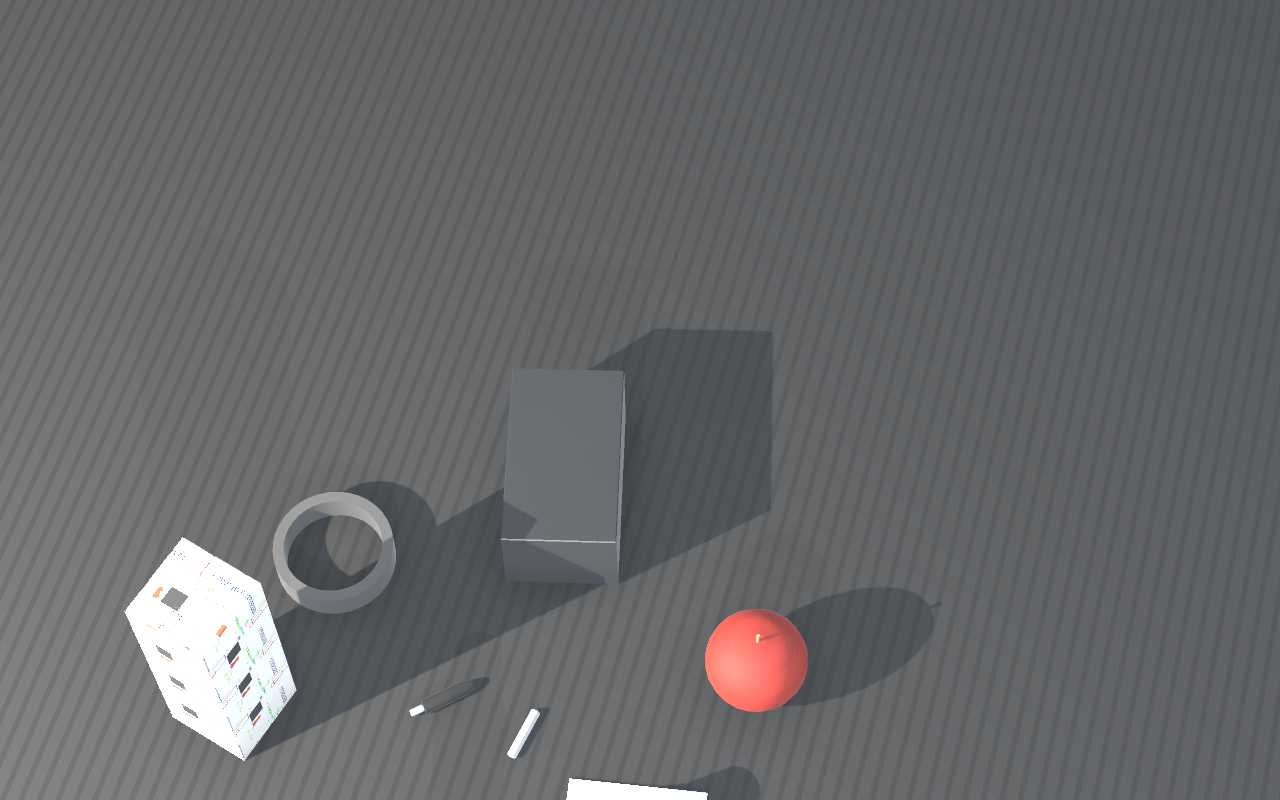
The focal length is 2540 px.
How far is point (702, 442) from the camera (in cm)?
202.0
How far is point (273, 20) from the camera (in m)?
2.227
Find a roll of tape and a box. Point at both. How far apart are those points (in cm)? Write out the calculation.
Roll of tape: pixel (319, 511), depth ≈ 198.1 cm
Box: pixel (564, 476), depth ≈ 192.3 cm
Gap across the image ≈ 19.5 cm
Depth gap = 198.1 - 192.3 = 5.8 cm
Total distance = √(gap across the image² + depth gap²) = √(19.5² + 5.8²) = 20.3 cm
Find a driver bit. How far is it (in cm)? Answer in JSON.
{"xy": [523, 733], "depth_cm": 189.6}
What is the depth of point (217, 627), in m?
1.736
